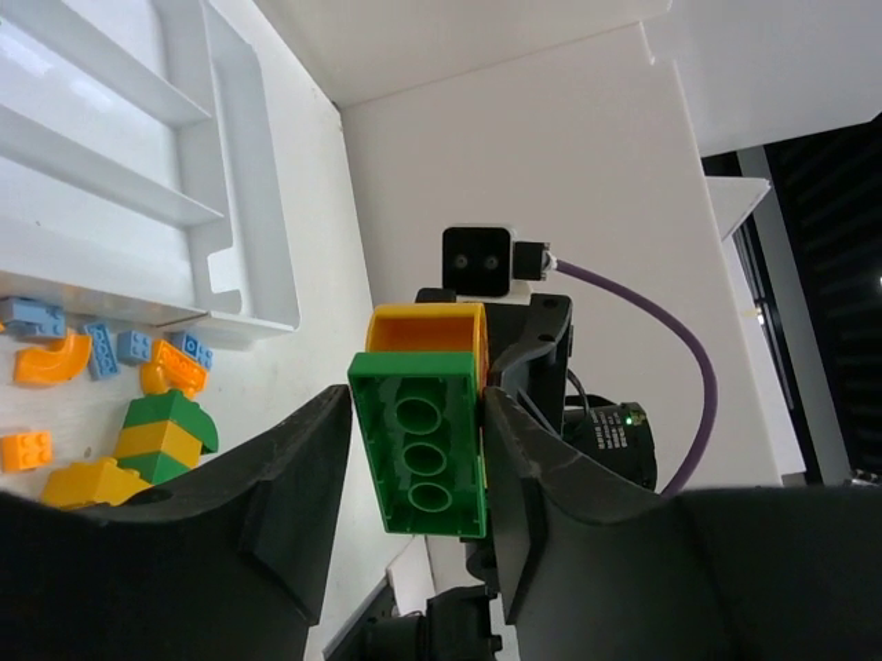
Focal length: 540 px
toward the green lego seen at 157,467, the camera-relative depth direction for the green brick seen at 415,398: farther
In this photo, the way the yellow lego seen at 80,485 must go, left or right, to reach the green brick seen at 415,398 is right.
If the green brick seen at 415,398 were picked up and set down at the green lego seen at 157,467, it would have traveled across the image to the left.
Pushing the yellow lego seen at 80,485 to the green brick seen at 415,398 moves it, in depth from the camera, closer
